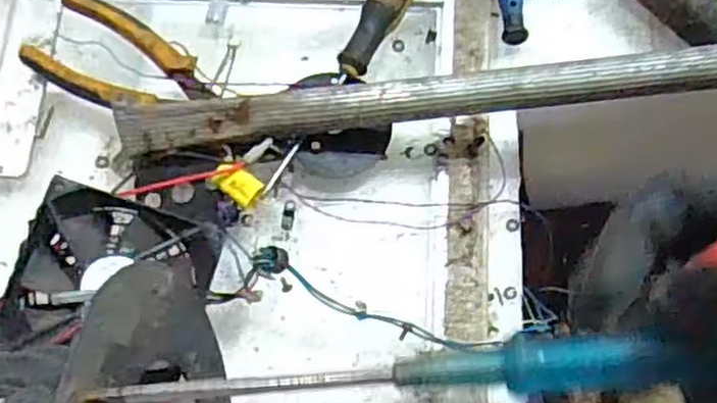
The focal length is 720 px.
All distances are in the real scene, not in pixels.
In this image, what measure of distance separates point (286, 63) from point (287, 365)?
192 millimetres

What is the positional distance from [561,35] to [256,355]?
0.29m

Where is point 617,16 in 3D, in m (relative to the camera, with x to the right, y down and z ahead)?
(0.176, -0.125, 0.475)

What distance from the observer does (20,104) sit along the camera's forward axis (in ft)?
1.60

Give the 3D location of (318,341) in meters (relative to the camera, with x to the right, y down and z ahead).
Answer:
(-0.021, 0.082, 0.424)

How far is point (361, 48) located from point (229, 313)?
0.18 meters

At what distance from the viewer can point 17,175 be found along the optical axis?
1.569 feet

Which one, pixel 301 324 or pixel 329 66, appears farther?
pixel 329 66

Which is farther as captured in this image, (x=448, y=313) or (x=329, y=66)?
(x=329, y=66)

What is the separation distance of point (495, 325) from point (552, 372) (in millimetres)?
189

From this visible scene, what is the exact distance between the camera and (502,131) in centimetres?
47.3

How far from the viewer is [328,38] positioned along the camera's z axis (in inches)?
19.02

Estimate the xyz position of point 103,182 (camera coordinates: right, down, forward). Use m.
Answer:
(-0.155, -0.011, 0.471)

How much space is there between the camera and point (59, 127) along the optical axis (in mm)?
491

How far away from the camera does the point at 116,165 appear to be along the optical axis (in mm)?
466

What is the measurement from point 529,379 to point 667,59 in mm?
236

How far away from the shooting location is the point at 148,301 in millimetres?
326

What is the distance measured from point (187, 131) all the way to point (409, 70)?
14.3cm

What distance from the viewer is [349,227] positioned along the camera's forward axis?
44.6 cm

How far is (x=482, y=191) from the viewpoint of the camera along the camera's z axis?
1.453ft
